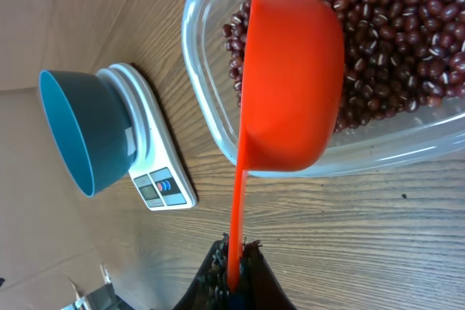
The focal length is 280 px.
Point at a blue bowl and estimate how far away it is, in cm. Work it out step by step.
Location: (84, 108)
Edges: (69, 72), (113, 182)
Size in pixels = sqrt((113 - 69)^2 + (182 - 72)^2) = 118 px
True size: about 13.9 cm
Distance = focal length * true size / size in pixels = 280 * 13.9 / 118 = 33.0 cm
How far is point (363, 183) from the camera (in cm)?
19.6
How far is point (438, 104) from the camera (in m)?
0.121
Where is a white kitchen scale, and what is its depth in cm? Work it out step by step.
Location: (157, 172)
Edges: (112, 65), (172, 208)
Size in pixels = sqrt((172 - 112)^2 + (208 - 65)^2) = 155 px
True size: about 21.1 cm
Distance = focal length * true size / size in pixels = 280 * 21.1 / 155 = 38.1 cm
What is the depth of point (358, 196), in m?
0.202
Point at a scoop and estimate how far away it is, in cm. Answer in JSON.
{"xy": [293, 70], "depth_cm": 9.1}
